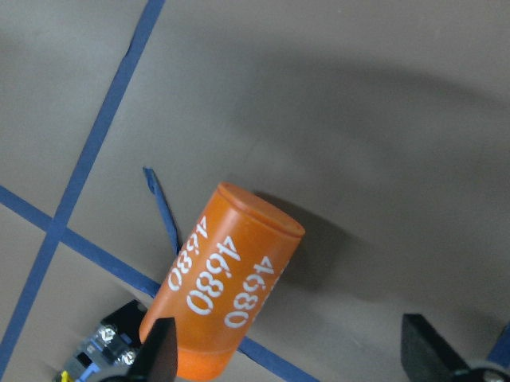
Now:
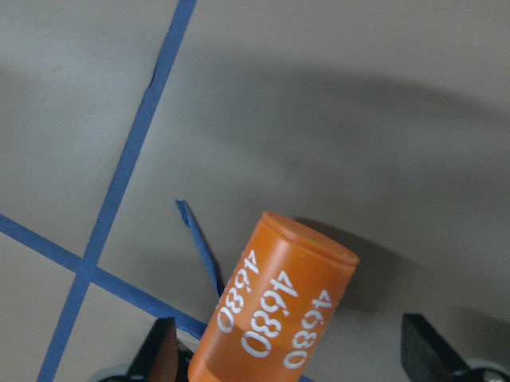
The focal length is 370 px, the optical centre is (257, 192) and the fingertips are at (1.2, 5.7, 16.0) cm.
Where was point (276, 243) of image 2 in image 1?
[226, 211]
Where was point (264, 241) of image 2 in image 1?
[216, 209]
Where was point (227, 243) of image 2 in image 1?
[189, 212]
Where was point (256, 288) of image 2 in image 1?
[203, 251]
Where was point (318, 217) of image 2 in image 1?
[275, 192]
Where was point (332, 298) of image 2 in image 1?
[274, 264]
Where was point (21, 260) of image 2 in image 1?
out of view
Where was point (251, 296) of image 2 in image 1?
[198, 258]
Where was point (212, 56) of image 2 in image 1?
[187, 30]
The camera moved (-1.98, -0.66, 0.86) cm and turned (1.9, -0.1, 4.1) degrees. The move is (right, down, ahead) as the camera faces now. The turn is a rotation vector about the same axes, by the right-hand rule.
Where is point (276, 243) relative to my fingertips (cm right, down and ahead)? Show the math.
Same point in image 1: (226, 211)
Lens distortion: small
Without the rotation = (226, 211) rotated by (-1.9, 0.1, -4.1) degrees = (228, 225)
Disparity in x = 228 - 276 = -48 px
Pixels from centre = 228 - 257 = -29 px
Depth = (focal length · move right - pixels from centre · move ahead) / disparity = (370 · (-1.98) - (-29) · 0.86) / (-48) = (-732.6 - (-24.94)) / (-48) = -707.66 / (-48) = 14.7 cm
Right of the camera = (x - centre x) · depth / focal length = (276 - 257) · 14.7 / 370 = 0.8 cm
Down from the camera = (y - centre y) · depth / focal length = (243 - 192) · 14.7 / 370 = 2.0 cm
From the fingertips = (right, down, depth) - fingertips = (0.8, 2.0, 14.7) - (1.2, 5.7, 16.0) = (-0.4, -3.7, -1.3) cm
Between the fingers? no
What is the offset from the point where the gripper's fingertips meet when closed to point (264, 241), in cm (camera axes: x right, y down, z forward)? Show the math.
Same point in image 1: (216, 209)
Lens distortion: small
Without the rotation = (216, 209) rotated by (-1.9, 0.1, -4.1) degrees = (218, 224)
Disparity in x = 218 - 264 = -46 px
Pixels from centre = 218 - 257 = -39 px
Depth = (focal length · move right - pixels from centre · move ahead) / disparity = (370 · (-1.98) - (-39) · 0.86) / (-46) = (-732.6 - (-33.54)) / (-46) = -699.06 / (-46) = 15.2 cm
Right of the camera = (x - centre x) · depth / focal length = (264 - 257) · 15.2 / 370 = 0.3 cm
Down from the camera = (y - centre y) · depth / focal length = (241 - 192) · 15.2 / 370 = 2.0 cm
From the fingertips = (right, down, depth) - fingertips = (0.3, 2.0, 15.2) - (1.2, 5.7, 16.0) = (-0.9, -3.7, -0.8) cm
Between the fingers? no
